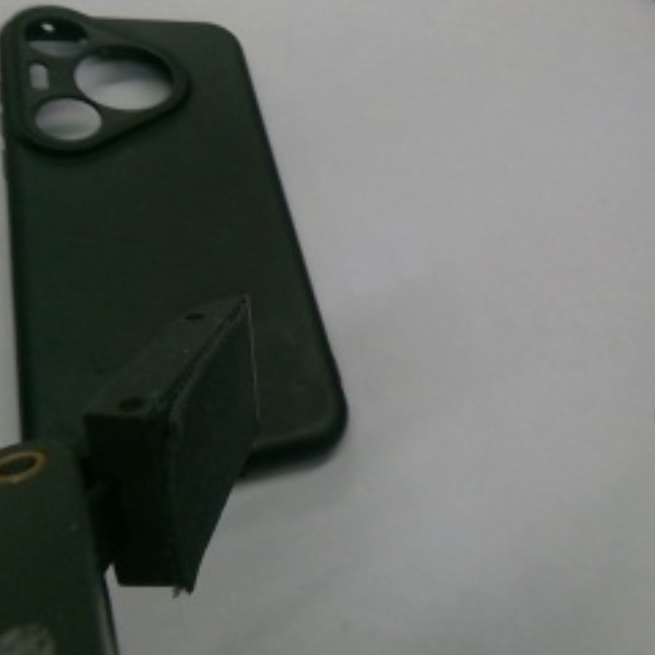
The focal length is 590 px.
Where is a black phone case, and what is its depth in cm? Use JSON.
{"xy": [151, 230], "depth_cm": 16.8}
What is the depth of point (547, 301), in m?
0.210
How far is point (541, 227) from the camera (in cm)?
22.7
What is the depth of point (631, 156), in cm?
26.3
